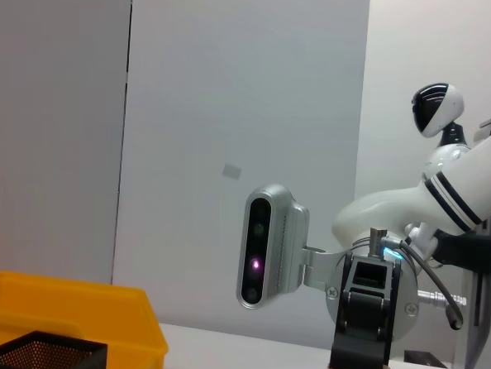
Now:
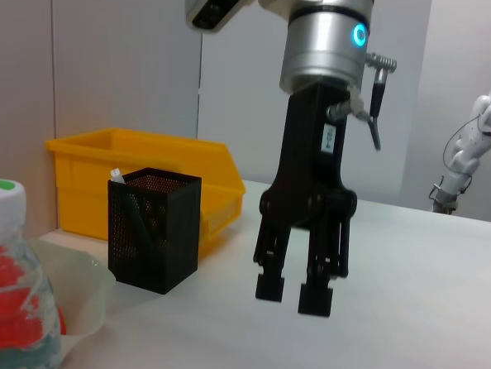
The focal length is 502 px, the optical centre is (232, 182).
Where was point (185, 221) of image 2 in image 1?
out of view
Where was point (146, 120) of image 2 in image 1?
[50, 259]
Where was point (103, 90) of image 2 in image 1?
out of view
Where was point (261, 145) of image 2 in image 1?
[188, 283]
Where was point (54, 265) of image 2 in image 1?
out of view
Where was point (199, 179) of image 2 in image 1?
[105, 346]
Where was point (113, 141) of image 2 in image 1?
[1, 289]
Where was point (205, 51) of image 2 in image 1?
[125, 179]
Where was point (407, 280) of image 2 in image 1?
out of view
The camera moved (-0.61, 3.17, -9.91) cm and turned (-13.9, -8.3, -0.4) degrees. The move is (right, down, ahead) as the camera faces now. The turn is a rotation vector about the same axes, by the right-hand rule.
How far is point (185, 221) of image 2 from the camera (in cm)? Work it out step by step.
Match in image 1: out of view, so can't triangulate
Depth by eye ≈ 52.2 cm
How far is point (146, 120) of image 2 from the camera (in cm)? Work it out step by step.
Match in image 1: (50, 259)
Lens distortion: small
With the camera's turn undone = (50, 259) rotated by (13.9, 8.3, 0.4) degrees = (130, 135)
Shift in x = 130 - 146 = -16 px
Pixels from centre = 130 - 232 = -102 px
Depth = (focal length · move right - pixels from centre · move ahead) / shift = (502 · (-0.61) - (-102) · (-9.91)) / (-16) = (-306.22 - 1010.82) / (-16) = -1317.04 / (-16) = 82.3 cm
